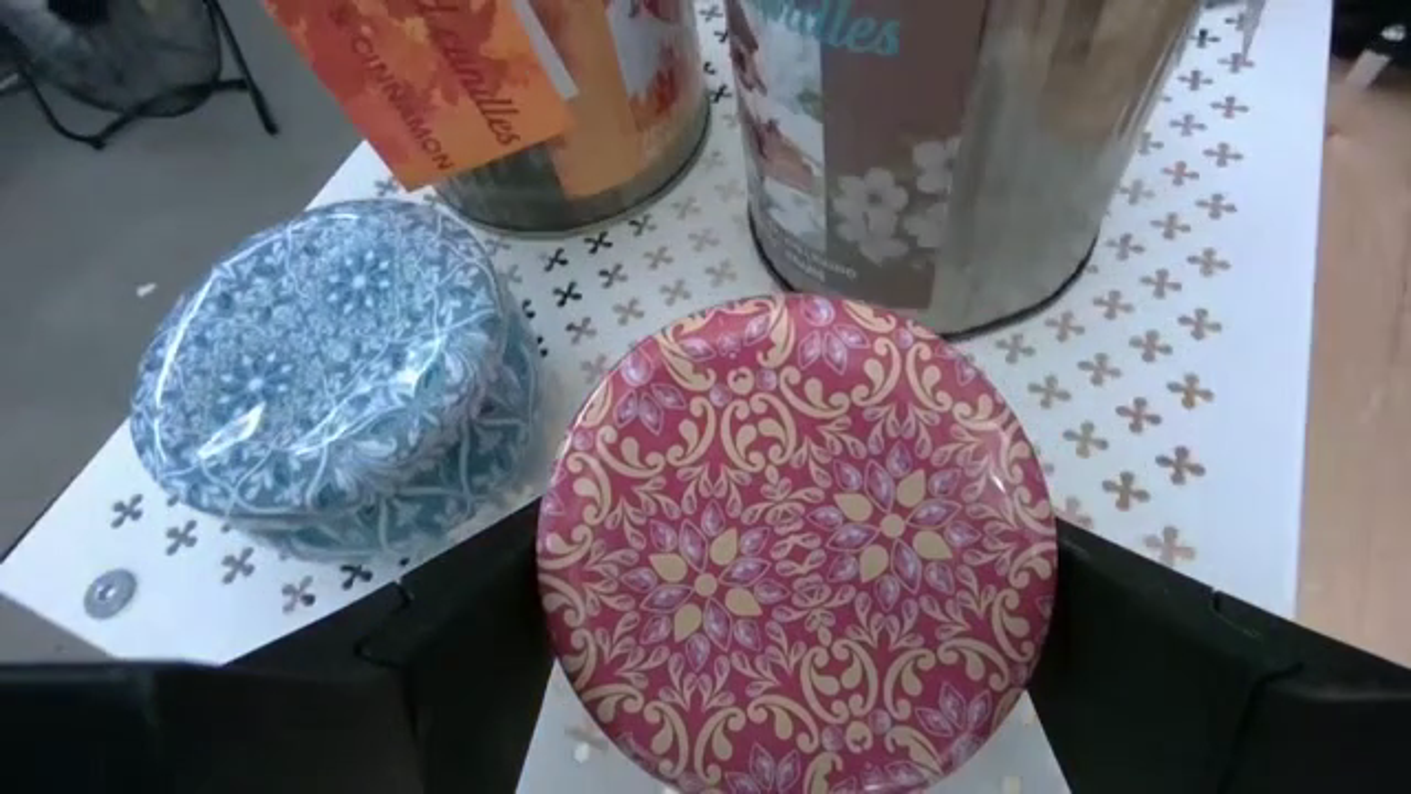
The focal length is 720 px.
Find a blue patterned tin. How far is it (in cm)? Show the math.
Position in the image: (331, 380)
Edge pixels: (198, 511), (495, 268)
Span in the image = √((495 - 198)² + (511 - 268)²) = 384 px
Actual span ≈ 5.8 cm
Depth = focal length · actual span / span in the image = 720 · 5.8 / 384 = 10.9 cm
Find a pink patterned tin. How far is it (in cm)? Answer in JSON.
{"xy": [801, 526], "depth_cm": 8.3}
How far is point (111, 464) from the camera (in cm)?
15.5
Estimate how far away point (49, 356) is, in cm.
152.6
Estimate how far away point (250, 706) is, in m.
0.04
